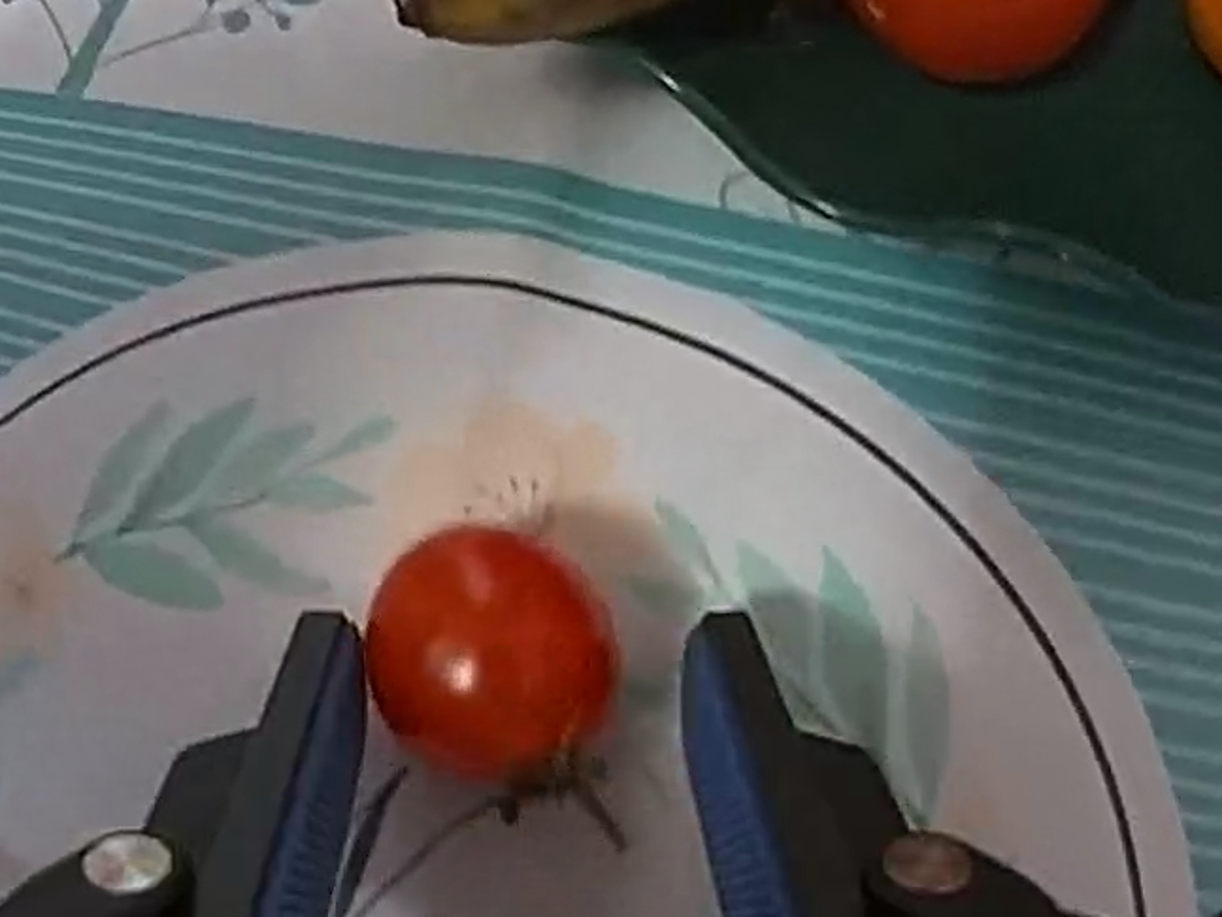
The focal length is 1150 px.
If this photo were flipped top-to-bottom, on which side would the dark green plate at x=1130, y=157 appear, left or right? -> right
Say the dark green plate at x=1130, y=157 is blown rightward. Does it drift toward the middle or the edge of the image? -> the edge
